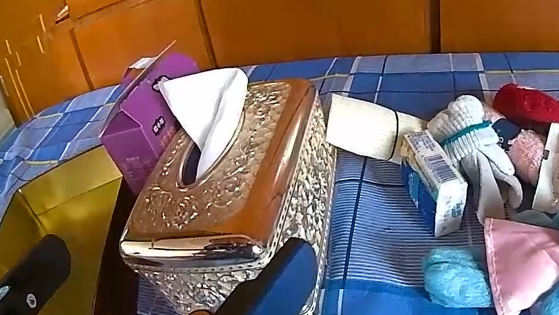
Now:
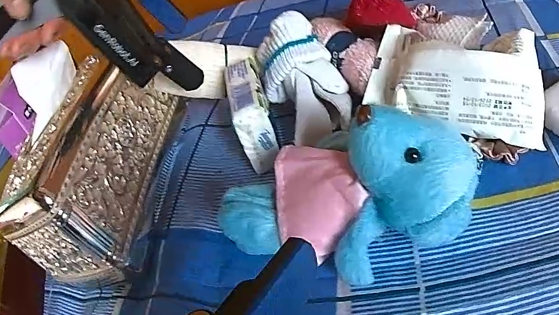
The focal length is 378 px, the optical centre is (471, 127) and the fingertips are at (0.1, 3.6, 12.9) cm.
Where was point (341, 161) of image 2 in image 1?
[553, 236]
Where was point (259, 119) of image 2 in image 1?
[461, 192]
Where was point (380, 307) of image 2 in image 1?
out of view
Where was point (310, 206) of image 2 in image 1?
[524, 270]
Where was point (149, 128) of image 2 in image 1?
[325, 179]
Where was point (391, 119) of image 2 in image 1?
out of view
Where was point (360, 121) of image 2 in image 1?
out of view
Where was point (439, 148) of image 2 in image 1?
out of view
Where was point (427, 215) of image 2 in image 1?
out of view
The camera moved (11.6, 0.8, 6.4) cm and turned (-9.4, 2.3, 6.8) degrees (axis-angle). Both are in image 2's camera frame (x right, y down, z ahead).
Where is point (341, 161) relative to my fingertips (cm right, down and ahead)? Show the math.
Same point in image 1: (553, 236)
Lens distortion: small
With the camera's turn undone = (553, 236) rotated by (9.4, -2.3, -6.8) degrees = (543, 162)
Shift in x = 543 − 341 = 202 px
Pixels from centre = 543 − 471 = 72 px
Depth = (focal length × move right − pixels from centre × move ahead) / shift = (378 × 11.6 − 72 × 6.4) / 202 = (4384.8 − 460.8) / 202 = 3924 / 202 = 19.4 cm
Right of the camera ≈ -6.9 cm
Down from the camera ≈ 1.8 cm
Offset = (right, down, depth) − fingertips = (-6.9, 1.8, 19.4) − (0.1, 3.6, 12.9) = (-7.0, -1.8, 6.5) cm
Would the fingertips close on that exact spot? no
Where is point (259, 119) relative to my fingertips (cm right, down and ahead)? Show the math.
Same point in image 1: (461, 192)
Lens distortion: too large to triangulate
Depth ≈ 20.9 cm
Right of the camera ≈ -13.2 cm
Down from the camera ≈ -0.5 cm
Offset = (right, down, depth) − fingertips = (-13.2, -0.5, 20.9) − (0.1, 3.6, 12.9) = (-13.3, -4.1, 8.0) cm
Would the fingertips close on that exact spot? no
